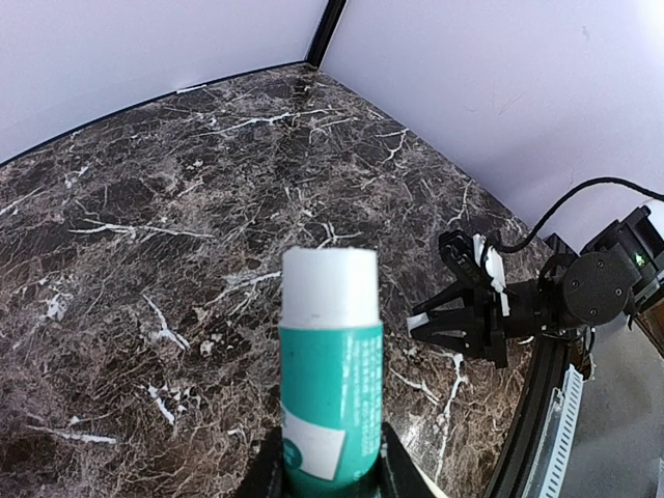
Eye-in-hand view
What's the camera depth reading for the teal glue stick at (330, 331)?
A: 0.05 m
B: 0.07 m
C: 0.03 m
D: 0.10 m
B

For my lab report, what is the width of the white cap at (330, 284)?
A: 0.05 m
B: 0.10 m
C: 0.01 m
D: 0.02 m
D

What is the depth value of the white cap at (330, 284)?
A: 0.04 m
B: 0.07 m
B

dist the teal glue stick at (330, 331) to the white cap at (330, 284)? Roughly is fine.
0.01 m

